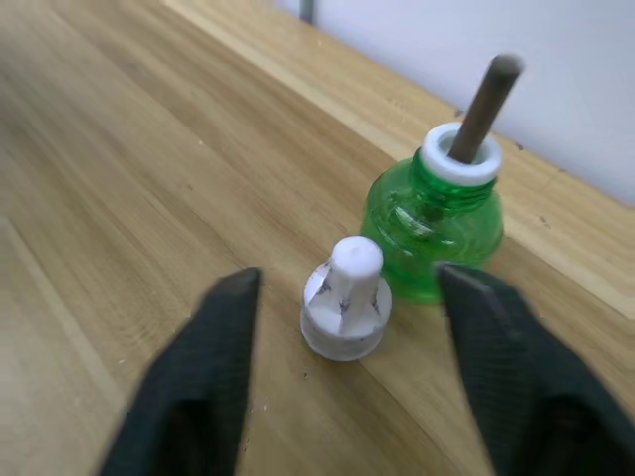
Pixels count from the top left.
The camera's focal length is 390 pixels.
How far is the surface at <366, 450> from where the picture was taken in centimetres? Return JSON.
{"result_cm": 11.9}

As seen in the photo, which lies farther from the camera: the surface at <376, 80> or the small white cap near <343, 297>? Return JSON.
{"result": "surface at <376, 80>"}

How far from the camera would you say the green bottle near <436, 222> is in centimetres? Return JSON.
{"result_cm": 11.7}

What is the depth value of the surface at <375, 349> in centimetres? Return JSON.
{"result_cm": 13.6}

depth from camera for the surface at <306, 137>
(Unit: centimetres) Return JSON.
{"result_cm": 20.4}

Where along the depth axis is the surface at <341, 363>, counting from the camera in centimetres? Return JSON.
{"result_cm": 13.1}

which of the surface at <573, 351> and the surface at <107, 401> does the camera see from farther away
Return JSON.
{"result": "surface at <107, 401>"}

